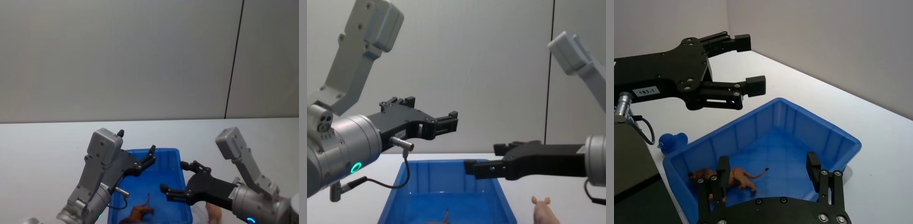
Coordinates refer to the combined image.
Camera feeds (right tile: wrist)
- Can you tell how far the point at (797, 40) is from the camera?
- 60.4 centimeters
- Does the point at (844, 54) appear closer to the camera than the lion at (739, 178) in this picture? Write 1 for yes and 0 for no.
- 0
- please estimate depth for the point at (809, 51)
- 58.6 centimeters
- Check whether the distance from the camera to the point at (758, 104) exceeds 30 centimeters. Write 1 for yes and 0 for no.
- 1
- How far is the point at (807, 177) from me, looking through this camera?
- 31.3 centimeters
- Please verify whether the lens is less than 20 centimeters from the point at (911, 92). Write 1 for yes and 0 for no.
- 0
